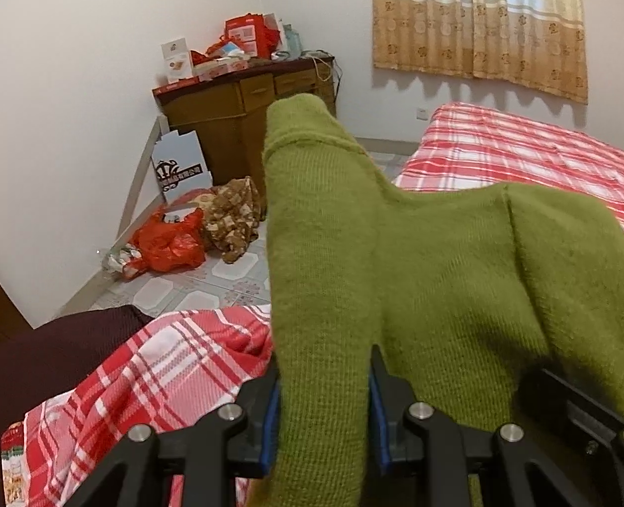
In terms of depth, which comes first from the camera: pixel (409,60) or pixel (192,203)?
pixel (192,203)
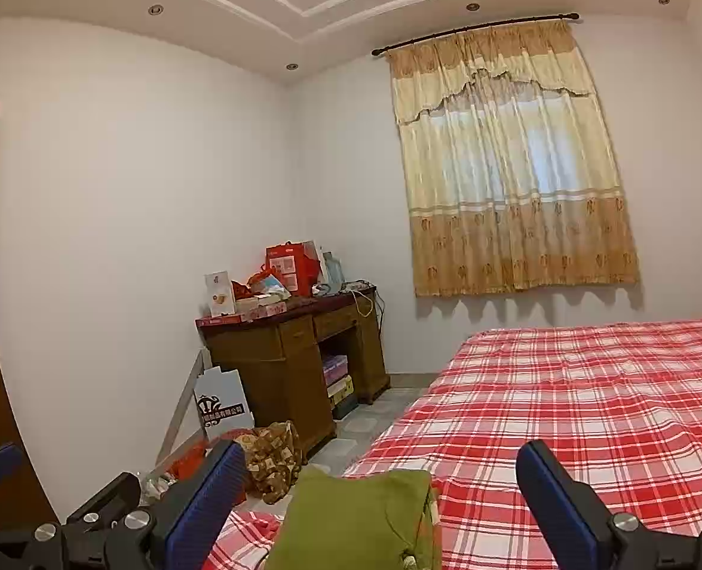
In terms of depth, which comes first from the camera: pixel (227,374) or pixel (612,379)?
pixel (612,379)
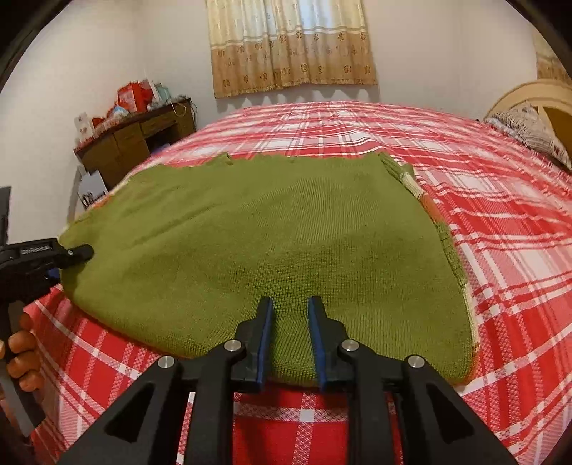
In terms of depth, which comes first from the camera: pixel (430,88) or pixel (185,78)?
pixel (430,88)
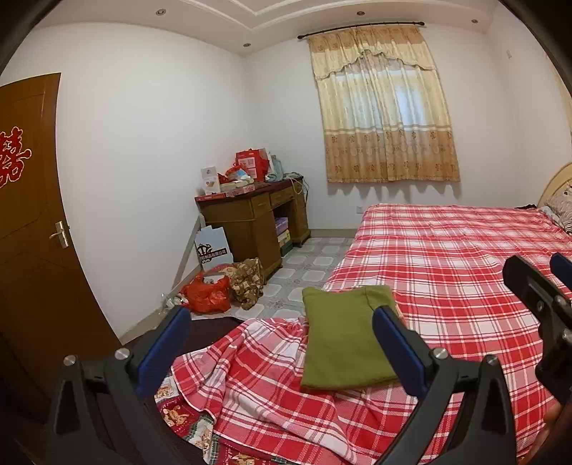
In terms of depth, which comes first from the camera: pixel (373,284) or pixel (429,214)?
pixel (373,284)
